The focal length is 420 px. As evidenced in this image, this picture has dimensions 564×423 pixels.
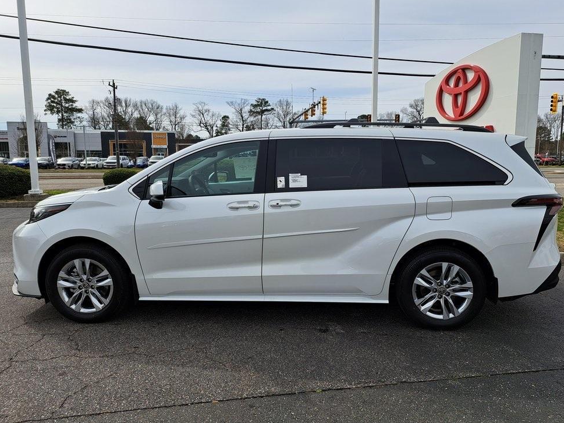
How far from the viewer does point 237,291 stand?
388 cm

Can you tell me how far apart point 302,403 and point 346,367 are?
23.1 inches

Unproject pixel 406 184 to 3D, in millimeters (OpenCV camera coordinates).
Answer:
(1133, -244, 3798)

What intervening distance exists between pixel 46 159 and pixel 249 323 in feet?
189

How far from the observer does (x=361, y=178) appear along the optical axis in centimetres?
386

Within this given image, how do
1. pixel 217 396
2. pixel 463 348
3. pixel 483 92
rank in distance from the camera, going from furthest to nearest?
pixel 483 92, pixel 463 348, pixel 217 396

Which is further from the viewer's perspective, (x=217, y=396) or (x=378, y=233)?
(x=378, y=233)

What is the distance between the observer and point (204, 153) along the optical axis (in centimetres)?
401

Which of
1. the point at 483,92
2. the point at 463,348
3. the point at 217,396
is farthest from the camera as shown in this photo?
the point at 483,92

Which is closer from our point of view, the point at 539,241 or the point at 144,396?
the point at 144,396

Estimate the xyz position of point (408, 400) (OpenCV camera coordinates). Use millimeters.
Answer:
(840, 1258, 2777)

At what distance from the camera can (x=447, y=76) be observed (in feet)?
37.2

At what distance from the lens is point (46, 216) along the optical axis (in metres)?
4.01

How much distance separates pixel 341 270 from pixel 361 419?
1.41 meters

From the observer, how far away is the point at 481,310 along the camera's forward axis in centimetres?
413

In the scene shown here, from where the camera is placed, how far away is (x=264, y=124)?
67739 millimetres

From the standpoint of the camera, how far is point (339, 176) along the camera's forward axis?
3.86 metres

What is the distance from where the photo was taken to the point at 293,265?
381 cm

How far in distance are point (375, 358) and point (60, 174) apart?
3587 cm

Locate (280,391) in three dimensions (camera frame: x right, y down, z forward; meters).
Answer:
(-0.01, 1.24, 2.90)

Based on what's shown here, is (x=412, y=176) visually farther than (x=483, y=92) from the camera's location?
No

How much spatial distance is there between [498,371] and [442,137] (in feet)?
6.72

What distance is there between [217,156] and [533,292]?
316 centimetres
